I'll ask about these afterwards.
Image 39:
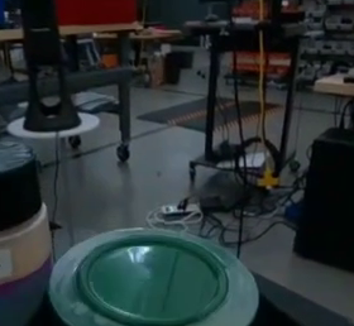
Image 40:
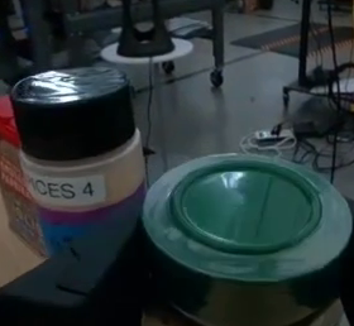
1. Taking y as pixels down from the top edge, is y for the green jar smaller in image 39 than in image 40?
No.
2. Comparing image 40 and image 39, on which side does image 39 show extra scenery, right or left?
Right.
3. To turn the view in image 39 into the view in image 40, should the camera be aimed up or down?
Down.
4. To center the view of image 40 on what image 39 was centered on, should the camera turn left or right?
Right.
